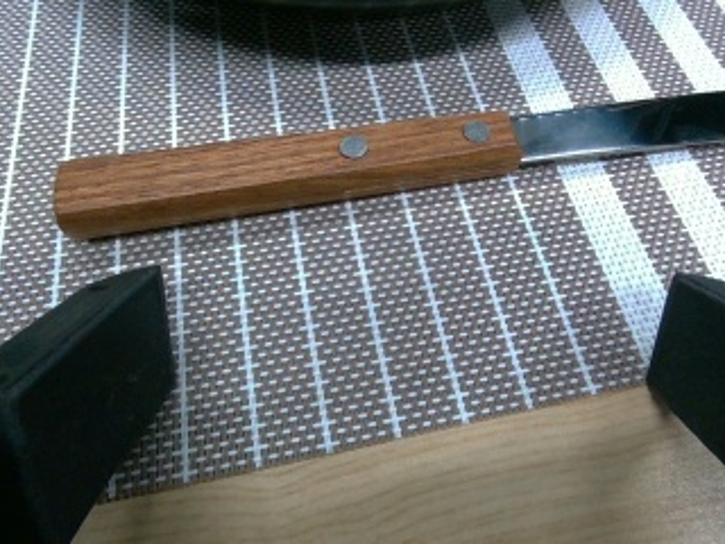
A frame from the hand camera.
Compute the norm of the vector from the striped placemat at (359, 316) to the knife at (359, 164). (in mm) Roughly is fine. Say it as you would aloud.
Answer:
thirty-two millimetres
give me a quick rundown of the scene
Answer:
A utensil with a brown wooden handle and a shiny metal blade lies across a grey-brown woven mat with white stripes. The mat sits on a light wood-look surface, and part of a dark object shows at the top edge. Black gripper fingers come in from the left and right.
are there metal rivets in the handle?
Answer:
Yes, two round metal rivets are visible in the handle.
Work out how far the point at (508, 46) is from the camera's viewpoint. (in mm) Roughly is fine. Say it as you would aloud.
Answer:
one hundred thirty-five millimetres
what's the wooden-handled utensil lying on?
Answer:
A striped woven mat
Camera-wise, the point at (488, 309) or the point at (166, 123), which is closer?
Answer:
the point at (488, 309)
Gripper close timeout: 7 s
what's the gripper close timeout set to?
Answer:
The gripper close timeout is 7 s.
